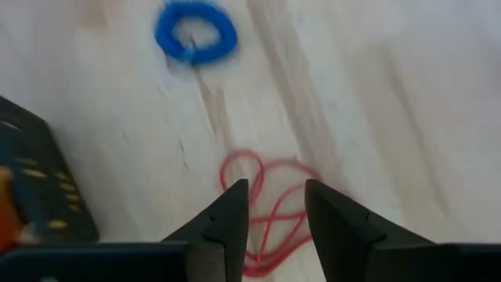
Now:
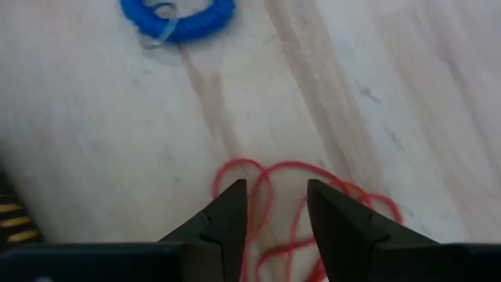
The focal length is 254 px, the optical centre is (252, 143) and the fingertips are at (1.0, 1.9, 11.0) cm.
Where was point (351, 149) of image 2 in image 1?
[319, 149]
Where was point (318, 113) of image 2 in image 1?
[296, 121]
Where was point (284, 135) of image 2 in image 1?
[268, 136]
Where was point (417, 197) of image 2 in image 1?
[369, 189]
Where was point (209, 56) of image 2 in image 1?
[216, 76]
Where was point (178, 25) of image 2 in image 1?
[194, 54]
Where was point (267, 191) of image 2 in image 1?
[253, 177]
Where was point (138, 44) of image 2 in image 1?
[165, 65]
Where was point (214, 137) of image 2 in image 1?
[216, 137]
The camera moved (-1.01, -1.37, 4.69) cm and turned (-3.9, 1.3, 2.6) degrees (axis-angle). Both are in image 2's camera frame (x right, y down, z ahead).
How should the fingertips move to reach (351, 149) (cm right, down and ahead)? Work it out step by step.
In image 1: (319, 149)
Lens distortion: small
With the camera's turn undone = (319, 149) rotated by (3.9, -1.3, -2.6) degrees = (313, 129)
Shift in x = 313 − 351 = -38 px
Pixels from centre = 313 − 252 = 61 px
Depth = (focal length × move right − pixels from centre × move ahead) / shift = (254 × (-1.01) − 61 × 4.69) / (-38) = (-256.54 − 286.09) / (-38) = -542.63 / (-38) = 14.3 cm
Right of the camera = (x − centre x) × depth / focal length = (351 − 252) × 14.3 / 254 = 5.6 cm
Down from the camera = (y − centre y) × depth / focal length = (149 − 143) × 14.3 / 254 = 0.3 cm
Offset = (right, down, depth) − fingertips = (5.6, 0.3, 14.3) − (1.0, 1.9, 11.0) = (4.6, -1.6, 3.3) cm
Would the fingertips close on that exact spot? no
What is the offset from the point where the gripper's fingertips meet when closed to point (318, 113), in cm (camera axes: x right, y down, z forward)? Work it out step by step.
In image 1: (296, 121)
Lens distortion: small
With the camera's turn undone = (296, 121) rotated by (3.9, -1.3, -2.6) degrees = (289, 102)
Shift in x = 289 − 318 = -29 px
Pixels from centre = 289 − 252 = 37 px
Depth = (focal length × move right − pixels from centre × move ahead) / shift = (254 × (-1.01) − 37 × 4.69) / (-29) = (-256.54 − 173.53) / (-29) = -430.07 / (-29) = 14.8 cm
Right of the camera = (x − centre x) × depth / focal length = (318 − 252) × 14.8 / 254 = 3.8 cm
Down from the camera = (y − centre y) × depth / focal length = (113 − 143) × 14.8 / 254 = -1.7 cm
Offset = (right, down, depth) − fingertips = (3.8, -1.7, 14.8) − (1.0, 1.9, 11.0) = (2.8, -3.6, 3.8) cm
Would the fingertips close on that exact spot? no
